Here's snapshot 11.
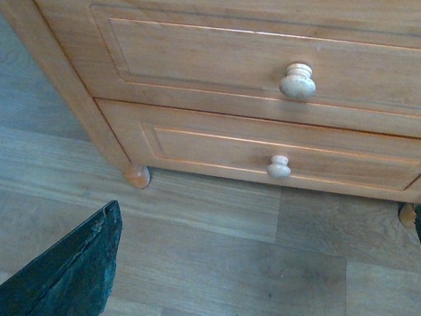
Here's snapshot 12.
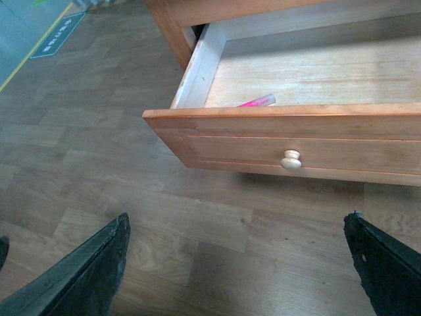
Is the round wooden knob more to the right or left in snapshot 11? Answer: right
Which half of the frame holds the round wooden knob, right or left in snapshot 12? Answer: right
